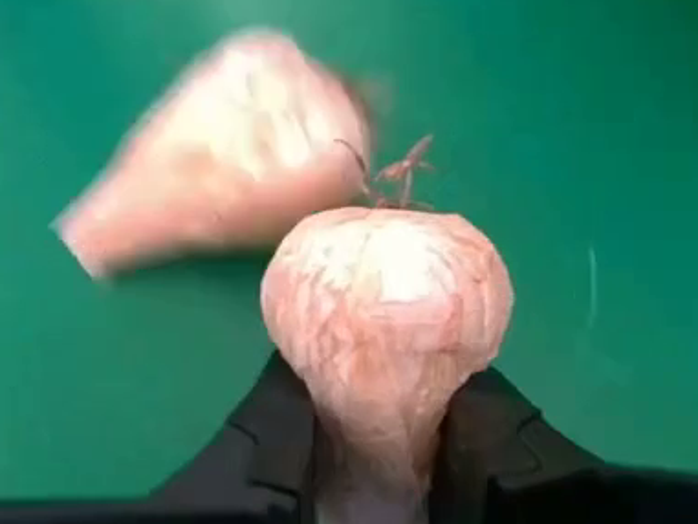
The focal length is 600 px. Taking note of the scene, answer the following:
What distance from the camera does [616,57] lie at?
0.167 metres

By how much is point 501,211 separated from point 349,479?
0.265 ft

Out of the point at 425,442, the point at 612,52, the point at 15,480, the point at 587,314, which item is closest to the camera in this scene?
the point at 425,442

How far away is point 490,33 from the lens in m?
0.168

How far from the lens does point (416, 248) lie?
3.65 inches

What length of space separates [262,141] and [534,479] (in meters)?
0.080

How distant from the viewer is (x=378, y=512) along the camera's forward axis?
9.3cm

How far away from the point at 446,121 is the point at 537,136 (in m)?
0.023

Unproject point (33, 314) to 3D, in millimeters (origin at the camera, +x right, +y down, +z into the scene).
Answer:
(-74, 12, 131)

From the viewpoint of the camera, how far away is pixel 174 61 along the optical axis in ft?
0.520

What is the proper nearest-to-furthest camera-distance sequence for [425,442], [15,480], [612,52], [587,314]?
[425,442] < [15,480] < [587,314] < [612,52]

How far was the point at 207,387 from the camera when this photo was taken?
0.419 ft

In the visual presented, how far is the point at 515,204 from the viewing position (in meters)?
0.149

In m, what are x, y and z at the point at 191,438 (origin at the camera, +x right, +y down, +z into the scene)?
(-0.034, 0.038, 0.123)

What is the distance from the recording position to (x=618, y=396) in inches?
5.25

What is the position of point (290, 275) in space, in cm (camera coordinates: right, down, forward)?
(-1.0, 0.2, 9.6)

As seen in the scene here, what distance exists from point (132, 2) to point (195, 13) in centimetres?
1.9

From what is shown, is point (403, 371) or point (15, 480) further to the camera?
point (15, 480)

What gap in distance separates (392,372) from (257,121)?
0.058 m

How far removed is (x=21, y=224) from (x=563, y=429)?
0.134 m

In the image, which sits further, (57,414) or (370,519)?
(57,414)

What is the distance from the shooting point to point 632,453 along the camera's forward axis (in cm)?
12.9
